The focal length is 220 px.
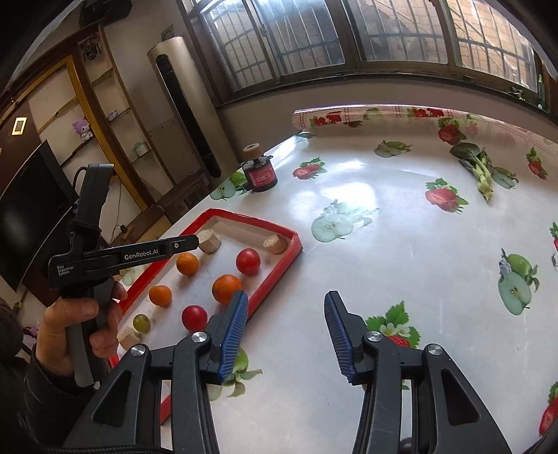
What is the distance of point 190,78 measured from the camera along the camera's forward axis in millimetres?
1323

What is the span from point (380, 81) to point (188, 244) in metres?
1.297

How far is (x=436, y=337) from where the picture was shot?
14.8 centimetres

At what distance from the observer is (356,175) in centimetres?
36.5

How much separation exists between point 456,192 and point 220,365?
0.381 metres

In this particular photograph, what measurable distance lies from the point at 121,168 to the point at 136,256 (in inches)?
77.36

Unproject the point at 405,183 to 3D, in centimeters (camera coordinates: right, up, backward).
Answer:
(20.2, 9.5, -30.9)

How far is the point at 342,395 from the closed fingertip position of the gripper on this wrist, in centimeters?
11.0

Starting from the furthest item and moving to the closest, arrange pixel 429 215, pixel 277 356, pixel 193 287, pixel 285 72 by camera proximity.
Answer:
1. pixel 285 72
2. pixel 193 287
3. pixel 429 215
4. pixel 277 356

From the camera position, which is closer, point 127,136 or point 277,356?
point 277,356

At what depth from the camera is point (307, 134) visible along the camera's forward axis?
0.567 meters

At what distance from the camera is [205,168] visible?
74.73 inches

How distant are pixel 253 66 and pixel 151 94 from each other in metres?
0.998

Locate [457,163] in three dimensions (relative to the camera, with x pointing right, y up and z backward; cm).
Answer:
(34.7, 15.5, -30.7)

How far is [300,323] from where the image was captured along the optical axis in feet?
0.686

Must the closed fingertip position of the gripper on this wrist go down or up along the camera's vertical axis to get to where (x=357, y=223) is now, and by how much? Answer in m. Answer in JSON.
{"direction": "up", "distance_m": 0.060}

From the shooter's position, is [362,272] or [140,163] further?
[140,163]

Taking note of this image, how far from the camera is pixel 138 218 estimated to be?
67.58 inches

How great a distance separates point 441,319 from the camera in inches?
6.22

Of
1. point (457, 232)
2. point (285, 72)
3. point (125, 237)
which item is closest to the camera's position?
point (457, 232)

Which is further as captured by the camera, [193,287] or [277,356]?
[193,287]

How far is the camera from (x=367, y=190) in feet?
1.065

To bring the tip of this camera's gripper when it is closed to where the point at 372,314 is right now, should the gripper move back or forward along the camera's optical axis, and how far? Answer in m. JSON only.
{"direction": "forward", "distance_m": 0.062}

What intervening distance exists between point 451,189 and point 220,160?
1.953m

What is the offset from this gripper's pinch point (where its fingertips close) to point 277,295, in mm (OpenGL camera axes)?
(-10, -27, -112)

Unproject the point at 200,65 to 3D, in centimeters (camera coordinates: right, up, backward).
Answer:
(-79.0, 164.3, -140.2)

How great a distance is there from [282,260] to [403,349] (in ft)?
0.574
